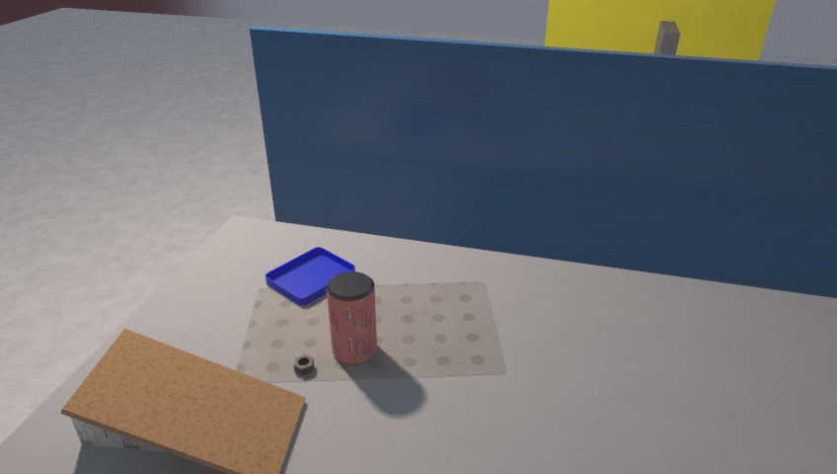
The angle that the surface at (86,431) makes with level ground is 90°.
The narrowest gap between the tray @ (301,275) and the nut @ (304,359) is 13.1 cm.
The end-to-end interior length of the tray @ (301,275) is 12.1 cm.
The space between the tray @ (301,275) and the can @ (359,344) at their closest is 10.6 cm.
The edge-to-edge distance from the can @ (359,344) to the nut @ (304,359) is 3.0 cm.
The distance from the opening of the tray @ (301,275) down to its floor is 1.4 cm.
